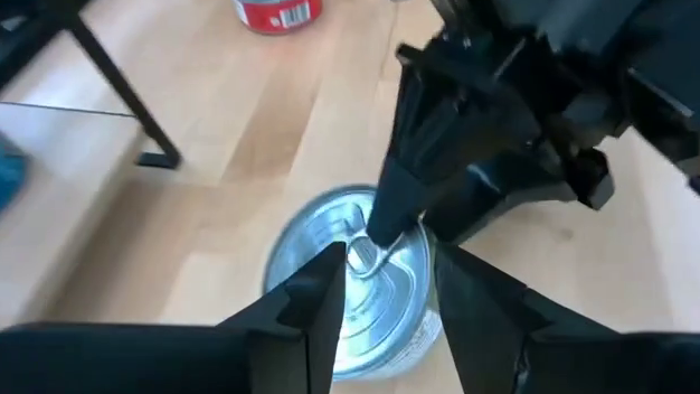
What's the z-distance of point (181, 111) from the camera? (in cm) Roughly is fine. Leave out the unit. 30
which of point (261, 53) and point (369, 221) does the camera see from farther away point (261, 53)
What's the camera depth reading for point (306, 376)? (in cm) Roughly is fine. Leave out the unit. 6
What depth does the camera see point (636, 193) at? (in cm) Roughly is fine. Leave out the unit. 23
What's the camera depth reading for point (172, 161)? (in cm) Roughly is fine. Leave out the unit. 26
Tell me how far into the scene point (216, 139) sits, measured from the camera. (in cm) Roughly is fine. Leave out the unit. 28
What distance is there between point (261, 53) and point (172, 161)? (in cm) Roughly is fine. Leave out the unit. 13
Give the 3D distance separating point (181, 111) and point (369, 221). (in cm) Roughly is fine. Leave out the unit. 22
